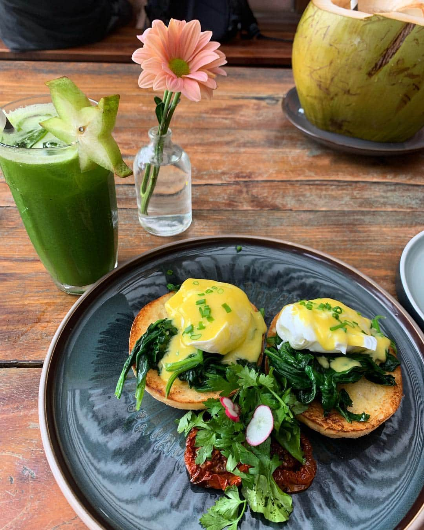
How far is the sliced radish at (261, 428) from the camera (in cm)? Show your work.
Edge pixels: (269, 407), (250, 445)
Physical size ≈ 2.6 cm
Size in the image = √((269 − 250)² + (445 − 407)²) = 42 px
Focal length ≈ 440 px
Depth = focal length × physical size / size in the image = 440 × 2.6 / 42 = 27.2 cm
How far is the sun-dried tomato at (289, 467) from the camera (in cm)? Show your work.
Edge pixels: (301, 435), (301, 491)
Physical size ≈ 3.5 cm
Size in the image = 491 − 435 = 56 px
Depth = focal length × physical size / size in the image = 440 × 3.5 / 56 = 27.5 cm
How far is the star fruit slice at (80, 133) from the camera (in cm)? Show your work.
Edge pixels: (47, 82), (130, 175)
Physical size ≈ 8.5 cm
Size in the image = √((130 − 47)² + (175 − 82)²) = 125 px
Depth = focal length × physical size / size in the image = 440 × 8.5 / 125 = 29.9 cm
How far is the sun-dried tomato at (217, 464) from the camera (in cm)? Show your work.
Edge pixels: (188, 434), (239, 485)
Physical size ≈ 4.4 cm
Size in the image = √((239 − 188)² + (485 − 434)²) = 72 px
Depth = focal length × physical size / size in the image = 440 × 4.4 / 72 = 26.9 cm
